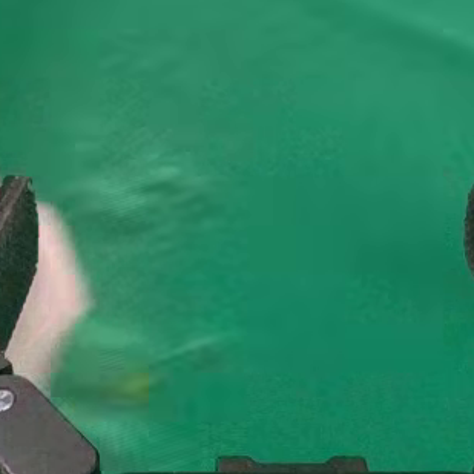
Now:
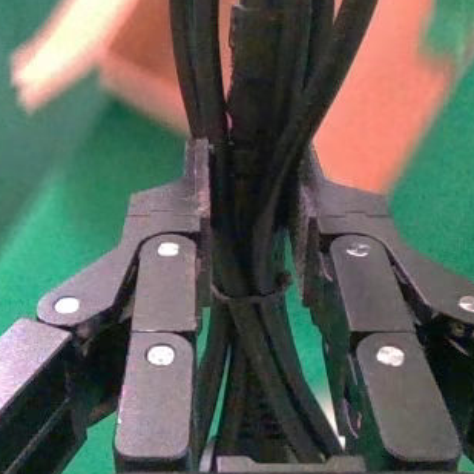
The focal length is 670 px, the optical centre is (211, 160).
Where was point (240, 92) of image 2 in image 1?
moved
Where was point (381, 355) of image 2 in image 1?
on the gripper
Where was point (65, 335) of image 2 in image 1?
on the gripper
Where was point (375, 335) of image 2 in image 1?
on the gripper
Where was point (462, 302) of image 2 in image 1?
on the gripper
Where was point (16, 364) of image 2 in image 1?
on the gripper
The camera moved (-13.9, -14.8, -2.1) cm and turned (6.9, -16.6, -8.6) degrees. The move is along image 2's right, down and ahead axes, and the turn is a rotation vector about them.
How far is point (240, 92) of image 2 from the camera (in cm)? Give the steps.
In image 1: it moved, so can't triangulate
Depth ~ 15.8 cm
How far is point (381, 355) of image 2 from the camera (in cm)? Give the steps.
In image 1: it moves with the camera, so can't triangulate
Depth ~ 9.5 cm
